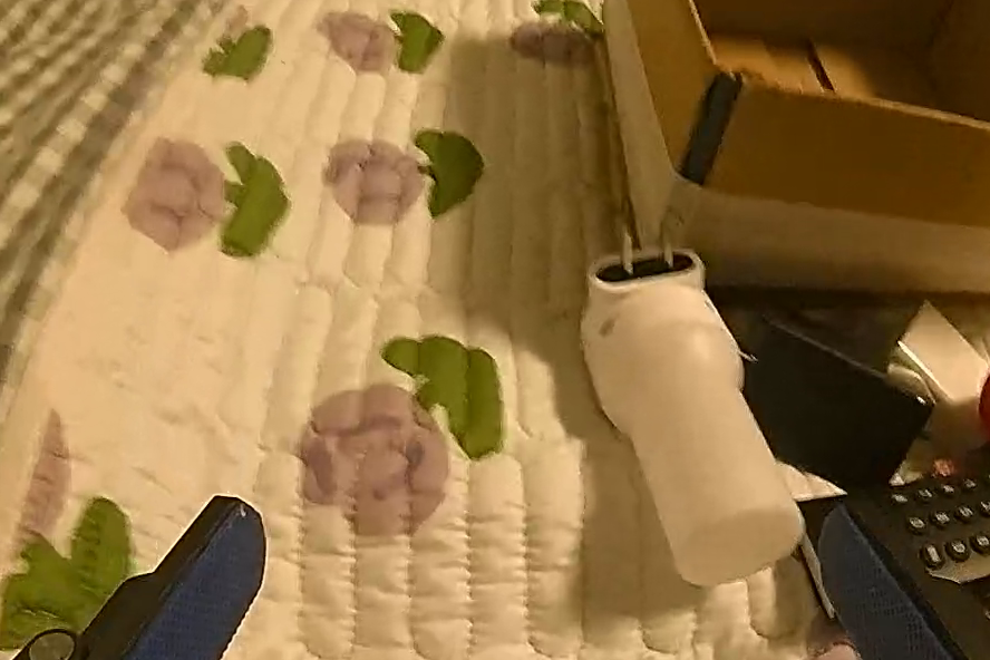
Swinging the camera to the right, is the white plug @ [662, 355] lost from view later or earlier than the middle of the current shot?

later

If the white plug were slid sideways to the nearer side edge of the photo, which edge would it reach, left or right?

right

